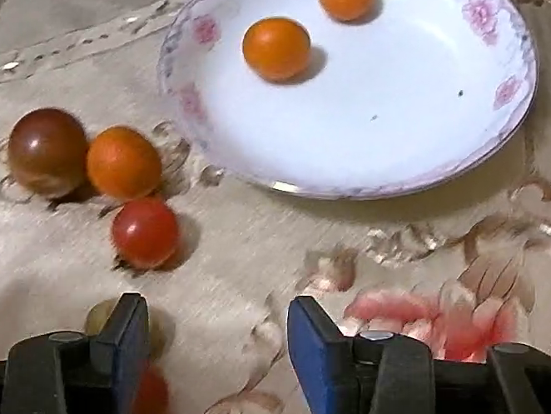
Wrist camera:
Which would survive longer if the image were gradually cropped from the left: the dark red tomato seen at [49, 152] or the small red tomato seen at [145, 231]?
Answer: the small red tomato
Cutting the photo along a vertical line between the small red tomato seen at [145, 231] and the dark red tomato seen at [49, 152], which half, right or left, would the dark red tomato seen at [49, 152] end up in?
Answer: left
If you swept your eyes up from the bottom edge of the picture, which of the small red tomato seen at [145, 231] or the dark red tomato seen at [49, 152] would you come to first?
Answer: the small red tomato
